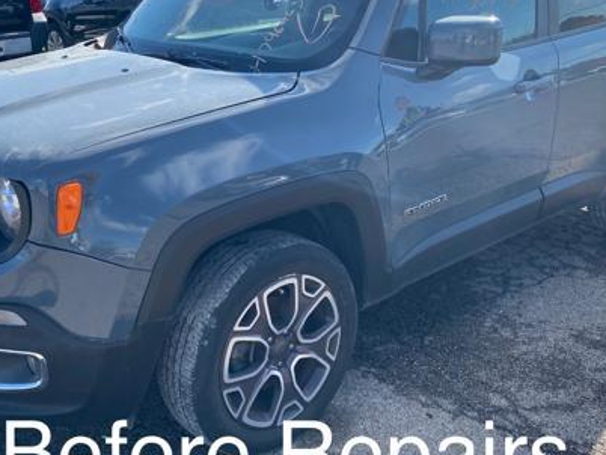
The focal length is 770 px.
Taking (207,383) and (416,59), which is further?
(416,59)

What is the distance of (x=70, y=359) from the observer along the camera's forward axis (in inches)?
88.7

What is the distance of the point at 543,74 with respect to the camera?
11.3 feet

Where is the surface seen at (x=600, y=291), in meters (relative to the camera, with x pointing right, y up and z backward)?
(1.55, -0.33, -4.02)

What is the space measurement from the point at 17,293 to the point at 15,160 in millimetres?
380

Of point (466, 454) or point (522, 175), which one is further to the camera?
point (522, 175)

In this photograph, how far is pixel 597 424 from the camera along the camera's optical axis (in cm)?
294

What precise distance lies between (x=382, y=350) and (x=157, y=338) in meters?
1.35

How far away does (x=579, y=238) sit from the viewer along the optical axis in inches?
185

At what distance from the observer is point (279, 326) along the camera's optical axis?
2702 mm

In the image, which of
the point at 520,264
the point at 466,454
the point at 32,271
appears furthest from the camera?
the point at 520,264

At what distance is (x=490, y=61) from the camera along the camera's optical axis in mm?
2899

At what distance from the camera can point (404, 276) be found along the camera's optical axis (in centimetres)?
312

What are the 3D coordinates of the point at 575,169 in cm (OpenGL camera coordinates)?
(137, 29, -387)

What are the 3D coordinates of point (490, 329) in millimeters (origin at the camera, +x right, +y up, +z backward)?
(875, -473, -3619)

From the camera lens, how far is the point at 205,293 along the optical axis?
244 cm

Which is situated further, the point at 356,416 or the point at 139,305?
the point at 356,416

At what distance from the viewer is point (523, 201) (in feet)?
11.8

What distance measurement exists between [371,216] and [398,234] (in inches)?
8.3

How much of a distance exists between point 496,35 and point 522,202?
1.03m

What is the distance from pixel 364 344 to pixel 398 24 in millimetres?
1423

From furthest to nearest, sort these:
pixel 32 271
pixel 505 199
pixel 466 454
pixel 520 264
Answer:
pixel 520 264
pixel 505 199
pixel 466 454
pixel 32 271

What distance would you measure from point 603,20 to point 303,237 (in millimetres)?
2129
